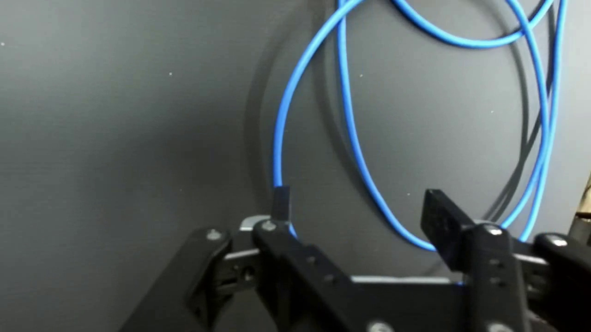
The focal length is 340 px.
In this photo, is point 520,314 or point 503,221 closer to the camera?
point 520,314

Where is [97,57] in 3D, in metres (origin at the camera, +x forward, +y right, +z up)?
(0.182, -0.107, 0.059)

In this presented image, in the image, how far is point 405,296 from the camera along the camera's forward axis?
0.090 metres

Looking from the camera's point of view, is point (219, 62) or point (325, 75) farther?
point (325, 75)

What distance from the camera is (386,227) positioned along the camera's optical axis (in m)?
0.292

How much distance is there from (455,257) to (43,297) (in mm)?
222

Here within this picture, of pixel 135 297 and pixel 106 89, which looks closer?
pixel 106 89

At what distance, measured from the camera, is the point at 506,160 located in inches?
13.29

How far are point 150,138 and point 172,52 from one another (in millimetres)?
52

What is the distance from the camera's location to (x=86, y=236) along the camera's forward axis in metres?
0.198

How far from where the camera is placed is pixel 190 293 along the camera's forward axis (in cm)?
8.7

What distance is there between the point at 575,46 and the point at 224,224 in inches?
15.11

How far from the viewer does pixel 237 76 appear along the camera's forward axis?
0.704 ft

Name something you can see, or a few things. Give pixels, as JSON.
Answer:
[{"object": "cable", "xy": [353, 128]}]

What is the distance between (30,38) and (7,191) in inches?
3.15

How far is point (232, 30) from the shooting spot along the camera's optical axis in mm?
207

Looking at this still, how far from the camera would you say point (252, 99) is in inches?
8.74

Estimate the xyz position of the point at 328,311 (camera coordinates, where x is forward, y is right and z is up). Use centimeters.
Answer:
(7.6, 0.7, -3.2)
